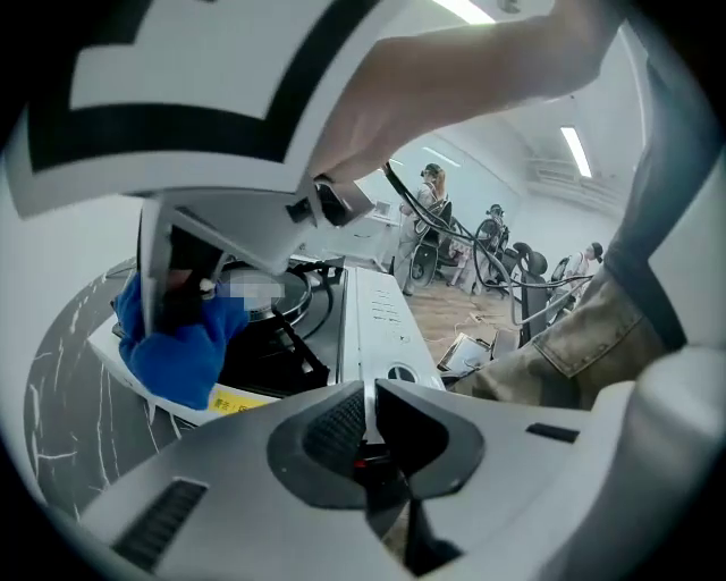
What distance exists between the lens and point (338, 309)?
0.182 meters

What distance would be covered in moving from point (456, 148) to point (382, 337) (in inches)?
137.45

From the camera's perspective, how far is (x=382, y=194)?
230.3 centimetres

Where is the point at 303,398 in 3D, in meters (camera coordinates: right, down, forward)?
(-0.025, 0.045, 0.063)

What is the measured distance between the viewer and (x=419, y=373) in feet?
0.430

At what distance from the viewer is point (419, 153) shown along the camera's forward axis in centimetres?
218.1

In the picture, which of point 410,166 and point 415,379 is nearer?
point 415,379

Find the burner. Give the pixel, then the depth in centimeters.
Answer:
(277, 297), 17.0 centimeters

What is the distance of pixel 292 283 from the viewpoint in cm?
20.0

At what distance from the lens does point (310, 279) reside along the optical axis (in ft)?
0.688

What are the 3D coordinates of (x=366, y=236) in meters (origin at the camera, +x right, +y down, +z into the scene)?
(0.046, -0.812, 2.381)

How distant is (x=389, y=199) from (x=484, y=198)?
1870mm

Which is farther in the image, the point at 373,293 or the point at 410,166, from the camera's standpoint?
the point at 410,166

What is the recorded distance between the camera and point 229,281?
168mm

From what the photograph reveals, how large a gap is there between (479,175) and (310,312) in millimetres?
3655

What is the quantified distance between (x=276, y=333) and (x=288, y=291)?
6.3cm

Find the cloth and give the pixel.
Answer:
[182,352]

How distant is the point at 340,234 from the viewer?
2353 mm

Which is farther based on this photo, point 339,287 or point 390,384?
point 339,287

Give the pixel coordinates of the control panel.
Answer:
[376,325]
